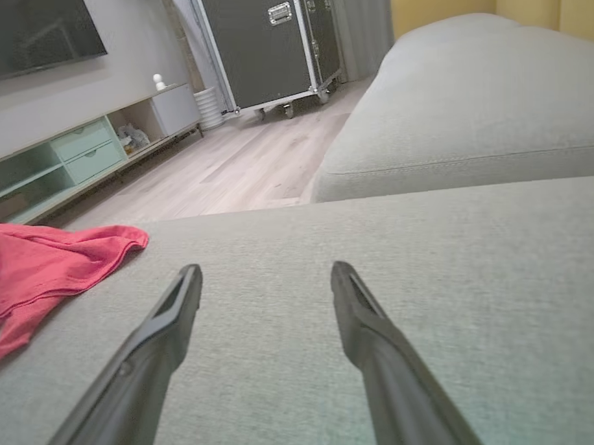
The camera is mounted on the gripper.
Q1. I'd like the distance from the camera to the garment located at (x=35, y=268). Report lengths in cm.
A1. It's roughly 30.0 centimetres from the lens.

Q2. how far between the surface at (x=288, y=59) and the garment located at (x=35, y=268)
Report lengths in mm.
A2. My estimate is 2397 millimetres.

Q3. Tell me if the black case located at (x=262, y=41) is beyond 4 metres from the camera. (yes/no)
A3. no

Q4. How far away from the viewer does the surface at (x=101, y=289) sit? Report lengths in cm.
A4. 29.9 centimetres or so.

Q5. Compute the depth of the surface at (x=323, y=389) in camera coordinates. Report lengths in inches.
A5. It's 6.3 inches away.

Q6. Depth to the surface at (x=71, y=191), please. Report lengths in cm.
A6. Approximately 179.4 centimetres.

